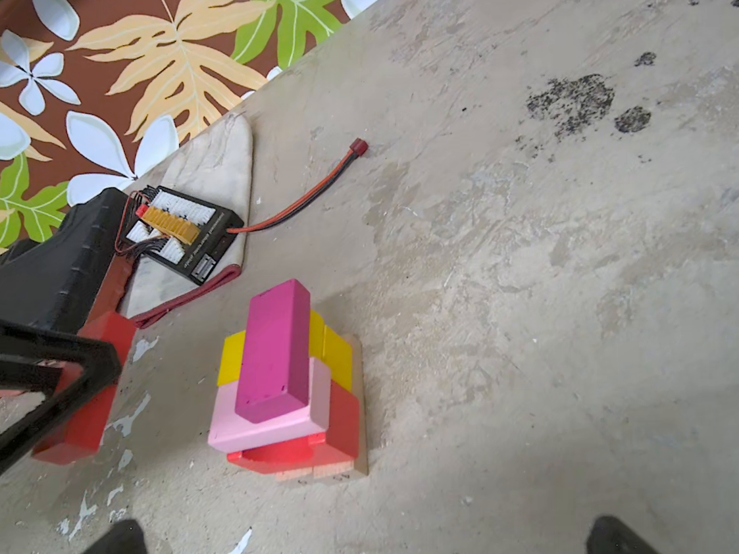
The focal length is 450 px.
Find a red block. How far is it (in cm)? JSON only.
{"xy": [336, 446], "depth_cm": 20.5}
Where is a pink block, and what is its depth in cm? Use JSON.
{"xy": [275, 350], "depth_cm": 19.8}
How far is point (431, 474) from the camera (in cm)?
21.3
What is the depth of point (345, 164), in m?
0.377
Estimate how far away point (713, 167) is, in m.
0.218
